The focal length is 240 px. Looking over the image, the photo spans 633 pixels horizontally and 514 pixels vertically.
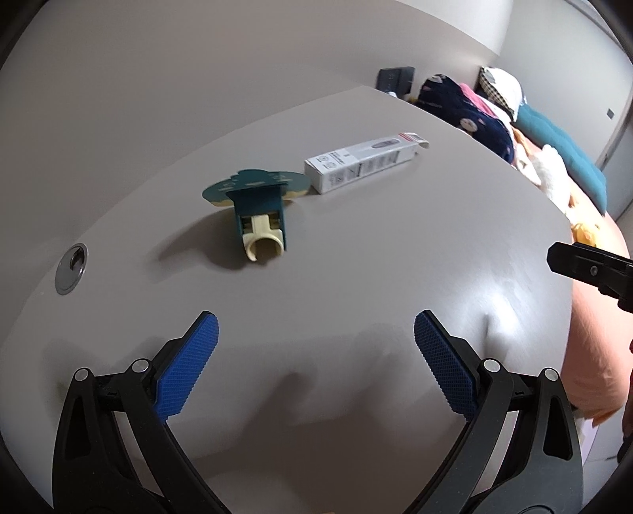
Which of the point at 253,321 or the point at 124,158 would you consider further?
the point at 124,158

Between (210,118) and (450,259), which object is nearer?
(450,259)

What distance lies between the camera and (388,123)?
32.4cm

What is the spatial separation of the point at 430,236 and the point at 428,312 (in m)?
0.127

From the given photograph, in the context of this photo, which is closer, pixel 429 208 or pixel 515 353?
pixel 515 353

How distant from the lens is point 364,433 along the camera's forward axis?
0.123m

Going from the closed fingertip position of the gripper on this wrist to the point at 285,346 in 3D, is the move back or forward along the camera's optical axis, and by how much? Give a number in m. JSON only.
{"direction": "forward", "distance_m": 0.023}

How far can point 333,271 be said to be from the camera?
0.611 feet

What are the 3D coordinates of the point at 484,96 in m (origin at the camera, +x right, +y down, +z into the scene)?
(1.196, -1.115, 1.174)

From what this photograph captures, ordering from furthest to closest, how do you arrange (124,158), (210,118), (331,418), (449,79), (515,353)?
(449,79), (210,118), (124,158), (515,353), (331,418)

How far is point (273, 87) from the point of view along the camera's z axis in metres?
0.284

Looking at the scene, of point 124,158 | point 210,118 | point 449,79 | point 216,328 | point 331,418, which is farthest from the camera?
point 449,79

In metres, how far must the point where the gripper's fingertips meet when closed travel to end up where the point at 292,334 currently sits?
0.039

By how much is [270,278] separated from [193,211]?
0.107 meters

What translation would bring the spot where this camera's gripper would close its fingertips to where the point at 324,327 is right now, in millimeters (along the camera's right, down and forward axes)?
(5, 18, 32)

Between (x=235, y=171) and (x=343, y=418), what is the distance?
248mm

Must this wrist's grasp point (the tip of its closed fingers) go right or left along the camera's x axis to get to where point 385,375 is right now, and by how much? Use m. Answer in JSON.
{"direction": "right", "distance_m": 0.046}

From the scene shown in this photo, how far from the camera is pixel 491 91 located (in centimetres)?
107.4

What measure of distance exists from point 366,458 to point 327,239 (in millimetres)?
170

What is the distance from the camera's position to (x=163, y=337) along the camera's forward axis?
147mm

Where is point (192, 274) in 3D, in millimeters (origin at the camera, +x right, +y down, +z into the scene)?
(-99, 19, 176)

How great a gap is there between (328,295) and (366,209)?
0.306ft

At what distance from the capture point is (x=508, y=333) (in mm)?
160

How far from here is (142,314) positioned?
0.504 ft

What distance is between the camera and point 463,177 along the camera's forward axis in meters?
0.268

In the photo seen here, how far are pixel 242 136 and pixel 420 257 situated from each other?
25.7 cm

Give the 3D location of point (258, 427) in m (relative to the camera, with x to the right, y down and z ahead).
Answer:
(-0.037, 0.112, 0.122)
